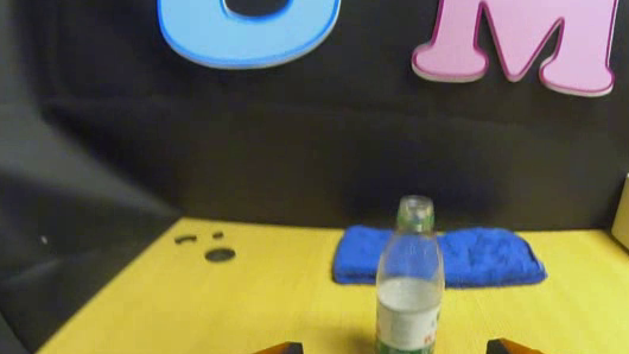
Pixel 191,94 is how far from pixel 563,49?
A) 960 millimetres B) 569 millimetres C) 1620 millimetres D) 2732 millimetres
B

Any idea how far pixel 552,141 is from pixel 125,49?
A) 343 millimetres B) 3112 millimetres C) 716 millimetres D) 1493 millimetres
C

depth of pixel 350,285
A) 681 millimetres B) 483 millimetres
B

What's the range from the camera to pixel 552,141?
A) 287 millimetres B) 161 millimetres C) 512 millimetres
C

how far away is pixel 125,49 from the camera in this shot
A) 1116 millimetres B) 529 millimetres C) 251 millimetres
B

What is the distance between pixel 165,260 and pixel 350,285, measured point to point?
A) 281 millimetres B) 60 millimetres C) 168 millimetres D) 101 millimetres
A

Pixel 385,32 or pixel 191,94, farther from camera?
A) pixel 191,94 B) pixel 385,32
A

